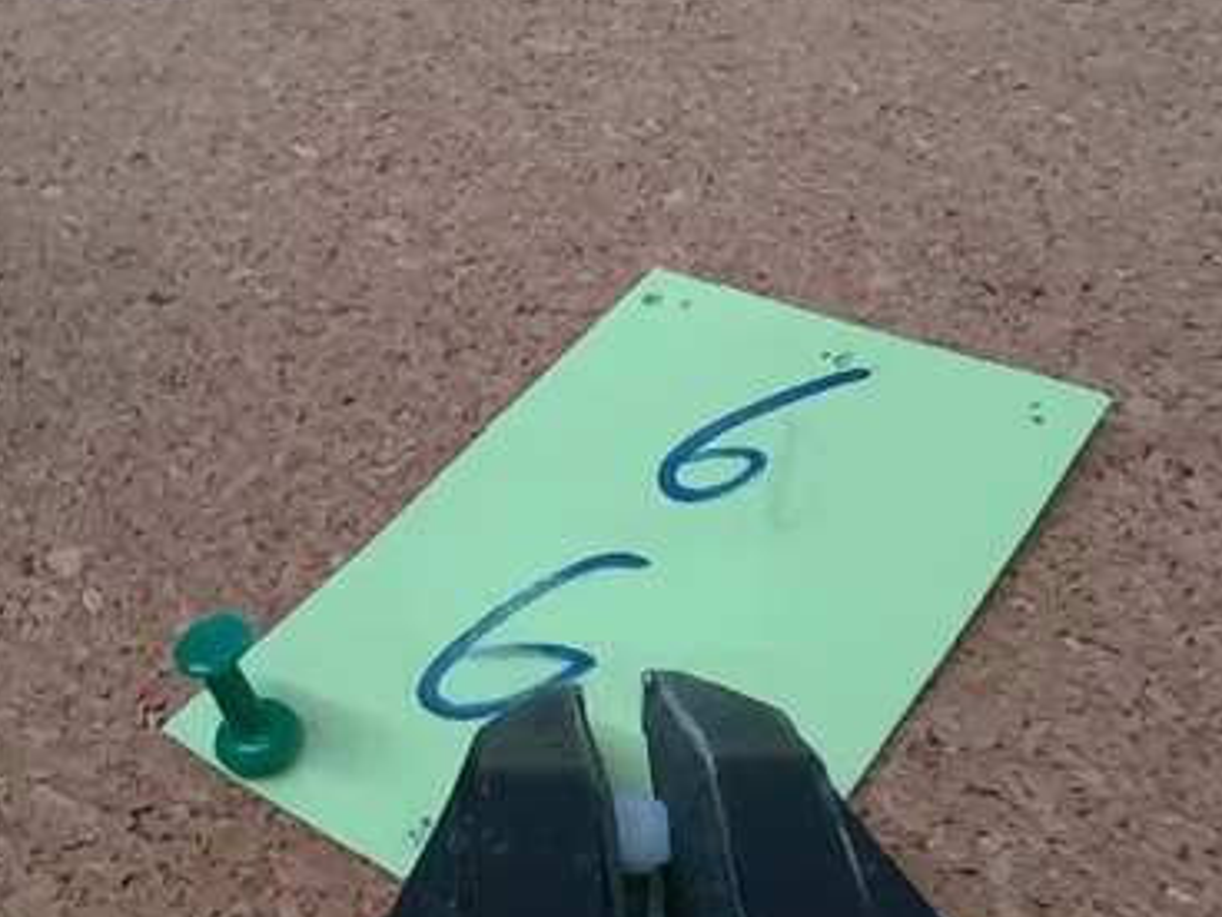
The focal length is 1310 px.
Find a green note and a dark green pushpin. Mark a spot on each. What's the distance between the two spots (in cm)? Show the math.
Green note: at (762, 496), depth ≈ 12.7 cm
Dark green pushpin: at (260, 735), depth ≈ 11.2 cm
Gap in the image plane ≈ 5.1 cm
Depth gap = 12.7 - 11.2 = 1.5 cm
Straight-line distance = sqrt(gap in the image plane^2 + depth gap^2) = sqrt(5.1^2 + 1.5^2) = 5.3 cm
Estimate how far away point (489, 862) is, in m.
0.074
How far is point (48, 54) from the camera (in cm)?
21.4
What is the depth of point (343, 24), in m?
0.207
